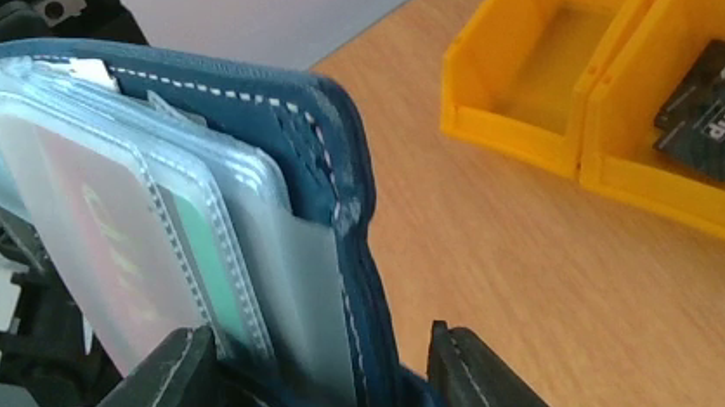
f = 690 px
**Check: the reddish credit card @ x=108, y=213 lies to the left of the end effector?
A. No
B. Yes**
B.

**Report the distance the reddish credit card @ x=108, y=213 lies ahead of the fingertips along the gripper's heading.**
21 mm.

